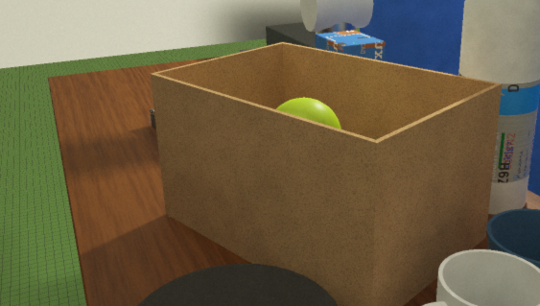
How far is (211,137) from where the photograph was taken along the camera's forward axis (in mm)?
577

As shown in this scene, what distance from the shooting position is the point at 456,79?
22.72 inches

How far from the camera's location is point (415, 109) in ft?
2.05

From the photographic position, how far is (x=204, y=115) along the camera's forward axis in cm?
57.4

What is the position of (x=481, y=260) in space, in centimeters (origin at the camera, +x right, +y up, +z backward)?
(16.4, -8.3, -45.0)

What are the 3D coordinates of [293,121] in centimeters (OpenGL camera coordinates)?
(2.0, 2.6, -48.2)

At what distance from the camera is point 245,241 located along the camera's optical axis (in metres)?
0.59

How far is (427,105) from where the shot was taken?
61.2 centimetres

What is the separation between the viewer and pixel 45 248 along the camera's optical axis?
6.892 feet

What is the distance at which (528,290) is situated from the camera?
0.43 m

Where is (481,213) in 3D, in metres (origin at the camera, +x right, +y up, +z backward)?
(0.217, -0.062, -0.591)

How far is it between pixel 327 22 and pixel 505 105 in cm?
38.8

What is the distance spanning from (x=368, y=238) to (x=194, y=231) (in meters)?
0.25

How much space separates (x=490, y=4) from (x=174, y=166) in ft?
1.23

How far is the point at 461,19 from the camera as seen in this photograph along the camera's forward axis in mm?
1154
